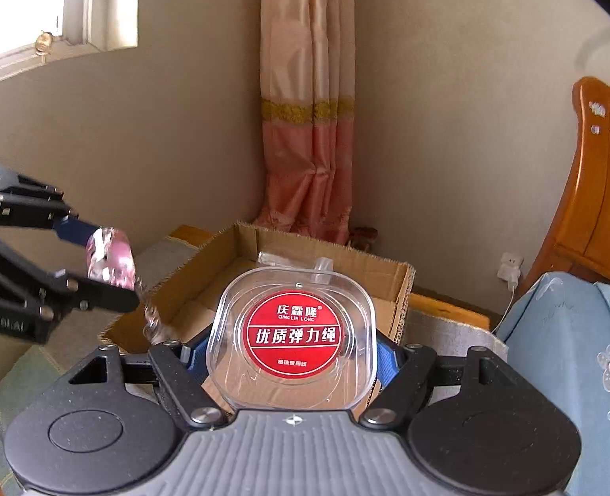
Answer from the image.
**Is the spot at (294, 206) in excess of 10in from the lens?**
Yes.

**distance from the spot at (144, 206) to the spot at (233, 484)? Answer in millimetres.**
It's about 555mm.

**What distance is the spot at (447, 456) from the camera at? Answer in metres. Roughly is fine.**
Approximately 0.04m.

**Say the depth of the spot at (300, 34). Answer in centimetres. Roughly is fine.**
Depth: 51cm.

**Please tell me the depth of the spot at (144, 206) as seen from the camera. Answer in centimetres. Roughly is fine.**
Roughly 49cm.

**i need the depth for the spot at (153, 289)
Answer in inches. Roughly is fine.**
Its depth is about 11in.

